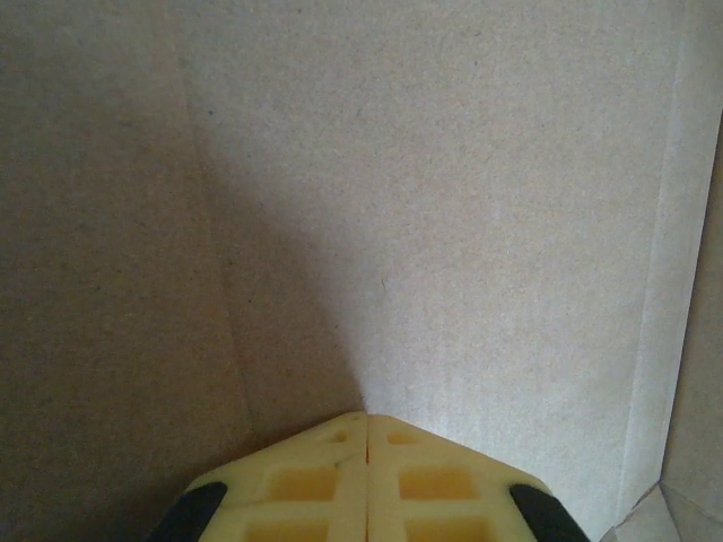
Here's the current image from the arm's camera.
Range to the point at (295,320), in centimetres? About 7.9 centimetres
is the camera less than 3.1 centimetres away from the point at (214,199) No
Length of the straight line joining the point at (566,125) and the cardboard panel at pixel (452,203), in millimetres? About 45 millimetres
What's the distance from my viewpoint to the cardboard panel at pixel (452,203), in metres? About 0.098 metres
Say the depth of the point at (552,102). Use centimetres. About 11.1 centimetres
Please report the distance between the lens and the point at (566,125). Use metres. About 0.116 metres
